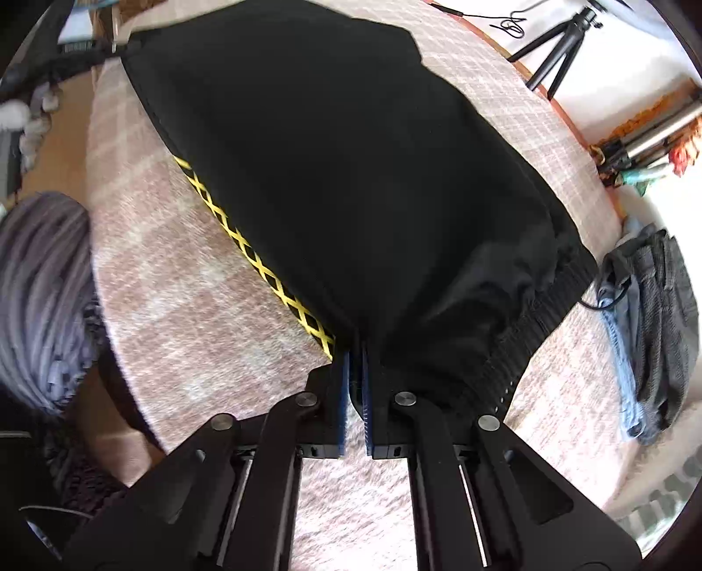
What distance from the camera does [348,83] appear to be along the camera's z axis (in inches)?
5.92

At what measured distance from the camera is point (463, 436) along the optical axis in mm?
63

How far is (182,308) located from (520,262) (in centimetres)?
19.7

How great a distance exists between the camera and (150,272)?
116 millimetres

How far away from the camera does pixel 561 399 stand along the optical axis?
0.152m

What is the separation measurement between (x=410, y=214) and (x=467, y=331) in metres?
0.068

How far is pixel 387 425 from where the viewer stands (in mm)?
69

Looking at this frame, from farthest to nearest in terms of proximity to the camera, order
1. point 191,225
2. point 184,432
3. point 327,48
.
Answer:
point 327,48
point 191,225
point 184,432

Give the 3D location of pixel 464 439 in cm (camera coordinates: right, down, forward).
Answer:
(3.2, 4.6, 6.2)

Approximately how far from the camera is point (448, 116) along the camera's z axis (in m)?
0.170

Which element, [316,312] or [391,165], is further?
[391,165]

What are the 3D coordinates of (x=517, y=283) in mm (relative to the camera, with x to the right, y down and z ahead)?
(104, 3, 149)

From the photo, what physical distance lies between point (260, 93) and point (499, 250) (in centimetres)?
17.3

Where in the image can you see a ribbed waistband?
(539,321)

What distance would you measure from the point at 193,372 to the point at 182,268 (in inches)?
2.11

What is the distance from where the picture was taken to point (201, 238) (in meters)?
0.127

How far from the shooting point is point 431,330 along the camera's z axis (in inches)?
4.95
